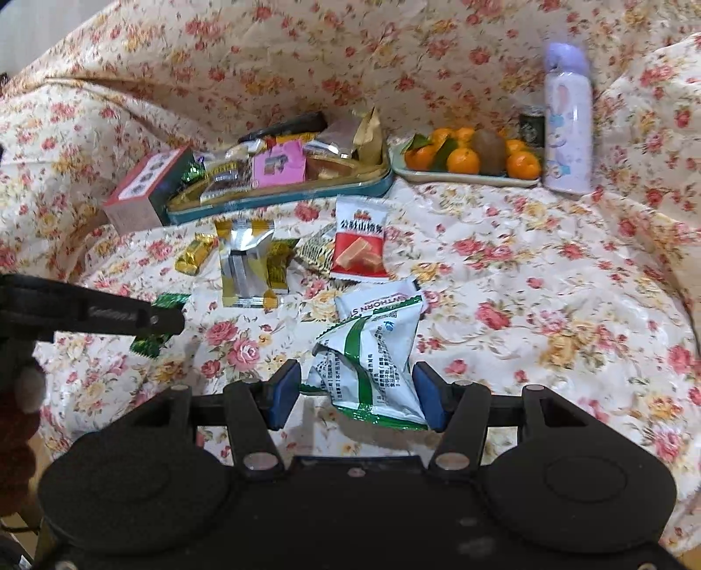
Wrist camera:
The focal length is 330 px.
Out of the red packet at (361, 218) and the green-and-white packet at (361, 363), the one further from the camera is the red packet.
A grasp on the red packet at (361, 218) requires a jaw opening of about 0.041 meters.
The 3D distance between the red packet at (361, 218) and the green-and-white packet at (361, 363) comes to 0.180 meters.
